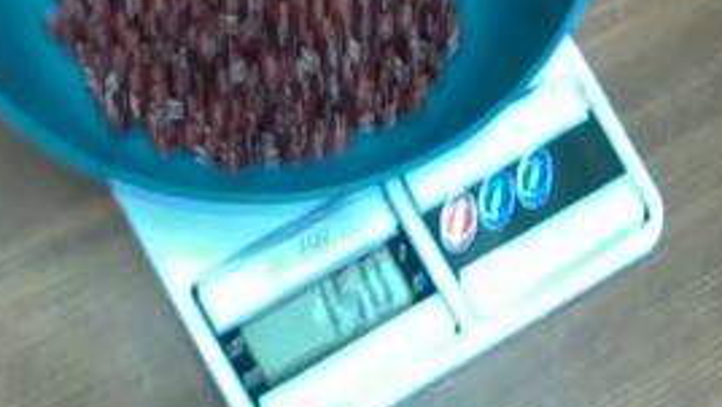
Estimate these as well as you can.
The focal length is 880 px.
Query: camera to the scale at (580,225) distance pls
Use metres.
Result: About 0.29 metres.
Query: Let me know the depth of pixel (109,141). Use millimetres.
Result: About 238 millimetres.
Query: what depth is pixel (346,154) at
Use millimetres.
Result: About 255 millimetres.
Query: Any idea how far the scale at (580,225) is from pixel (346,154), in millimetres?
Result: About 84 millimetres.
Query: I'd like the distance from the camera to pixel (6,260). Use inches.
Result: About 11 inches.
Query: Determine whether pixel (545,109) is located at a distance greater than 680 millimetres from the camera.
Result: No.
